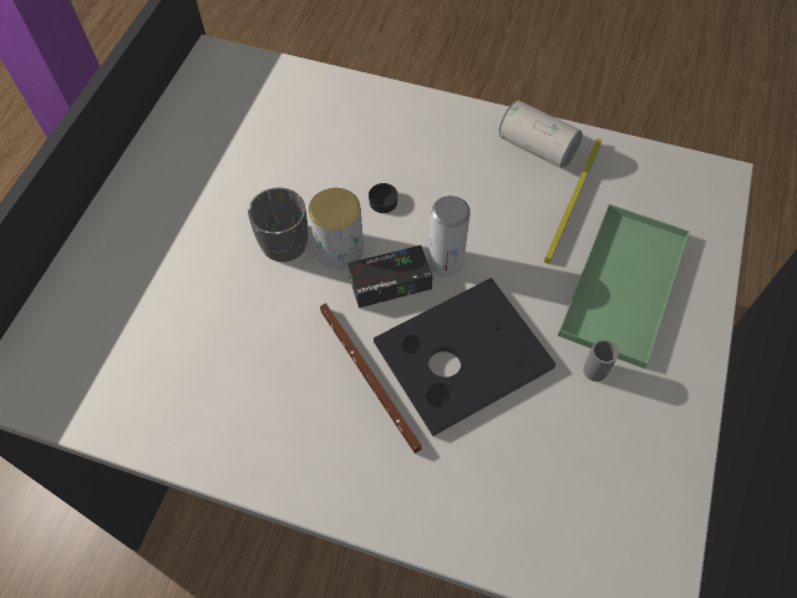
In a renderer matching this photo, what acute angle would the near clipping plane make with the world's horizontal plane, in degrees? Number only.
30
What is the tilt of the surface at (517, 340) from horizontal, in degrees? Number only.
0
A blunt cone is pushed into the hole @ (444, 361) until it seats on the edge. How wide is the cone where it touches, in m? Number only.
0.047
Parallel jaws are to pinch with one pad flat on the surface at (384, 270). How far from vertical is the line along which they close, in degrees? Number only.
0
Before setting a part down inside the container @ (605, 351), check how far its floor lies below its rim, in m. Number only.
0.057
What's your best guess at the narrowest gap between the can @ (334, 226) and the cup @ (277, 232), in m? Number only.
0.009
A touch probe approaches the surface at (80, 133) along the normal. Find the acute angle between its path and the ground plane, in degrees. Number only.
0
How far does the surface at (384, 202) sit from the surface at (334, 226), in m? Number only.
0.176
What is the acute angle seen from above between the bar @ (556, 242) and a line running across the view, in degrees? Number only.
65
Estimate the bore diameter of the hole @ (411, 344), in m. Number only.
0.029
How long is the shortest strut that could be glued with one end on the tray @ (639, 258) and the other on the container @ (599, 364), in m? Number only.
0.014
